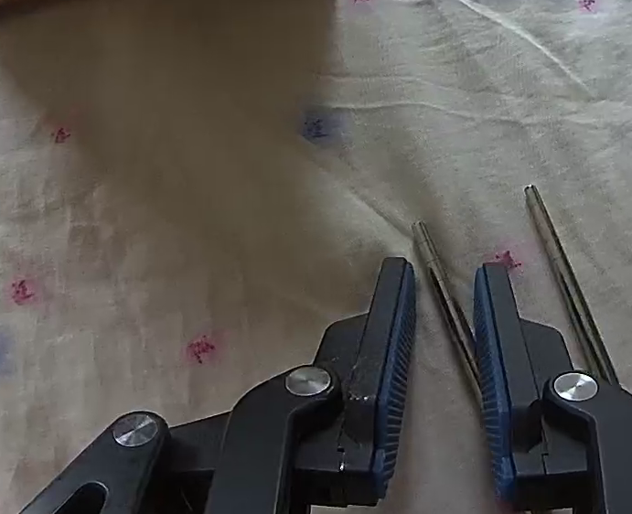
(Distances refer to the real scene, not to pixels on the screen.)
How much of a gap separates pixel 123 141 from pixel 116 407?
0.227 feet

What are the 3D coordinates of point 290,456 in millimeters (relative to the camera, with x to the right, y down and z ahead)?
(-4, 25, 69)

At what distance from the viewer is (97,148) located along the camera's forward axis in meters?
0.146

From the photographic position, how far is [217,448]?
0.075 metres

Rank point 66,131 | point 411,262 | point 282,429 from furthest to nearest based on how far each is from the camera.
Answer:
point 66,131
point 411,262
point 282,429

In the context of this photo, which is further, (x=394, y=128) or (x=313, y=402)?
(x=394, y=128)

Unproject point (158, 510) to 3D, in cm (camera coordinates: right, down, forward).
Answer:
(-2.1, 3.3, 6.6)

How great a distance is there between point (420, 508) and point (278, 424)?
56mm

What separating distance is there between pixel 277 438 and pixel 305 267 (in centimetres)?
6.5

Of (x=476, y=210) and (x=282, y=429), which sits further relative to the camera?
(x=476, y=210)

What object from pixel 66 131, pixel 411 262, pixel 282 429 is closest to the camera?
pixel 282 429

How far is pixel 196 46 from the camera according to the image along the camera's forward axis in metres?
0.156

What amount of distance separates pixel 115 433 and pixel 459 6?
0.150m

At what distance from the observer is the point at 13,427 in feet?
0.400

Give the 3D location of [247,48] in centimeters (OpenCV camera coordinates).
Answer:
(-2.1, -5.9, 15.5)

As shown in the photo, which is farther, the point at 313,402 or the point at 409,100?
the point at 409,100

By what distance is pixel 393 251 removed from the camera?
132 millimetres

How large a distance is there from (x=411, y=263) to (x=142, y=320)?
0.211ft

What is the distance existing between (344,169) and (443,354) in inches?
2.02

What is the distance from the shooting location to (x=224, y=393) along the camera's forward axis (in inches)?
4.86

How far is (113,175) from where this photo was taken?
0.143 meters

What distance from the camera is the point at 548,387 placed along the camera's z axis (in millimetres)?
75

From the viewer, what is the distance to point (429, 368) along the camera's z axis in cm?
12.2
